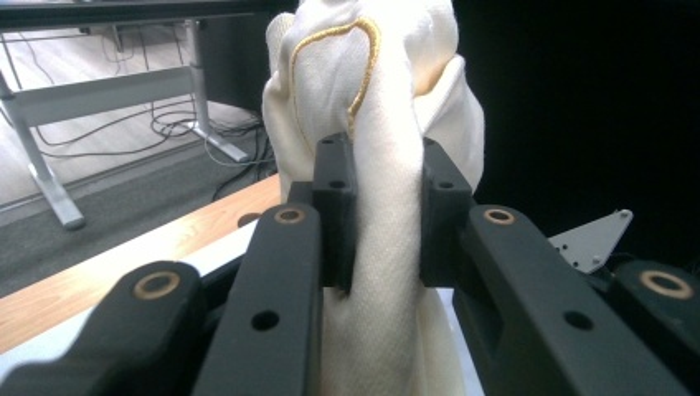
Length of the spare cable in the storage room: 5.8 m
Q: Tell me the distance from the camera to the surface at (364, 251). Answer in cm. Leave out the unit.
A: 9.0
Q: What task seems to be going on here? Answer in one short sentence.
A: A gripper is picking up or holding a piece of fabric.
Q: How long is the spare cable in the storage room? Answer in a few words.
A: 5.8 m
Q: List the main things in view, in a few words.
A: Gripper, fabric, wooden tabletop, metal table legs, cables
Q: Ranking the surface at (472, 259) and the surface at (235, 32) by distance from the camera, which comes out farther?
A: surface at (235, 32)
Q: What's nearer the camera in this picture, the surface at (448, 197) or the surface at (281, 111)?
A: surface at (448, 197)
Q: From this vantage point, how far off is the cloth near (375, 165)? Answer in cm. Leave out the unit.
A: 9.4
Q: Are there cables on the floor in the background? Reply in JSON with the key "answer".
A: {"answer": "yes"}
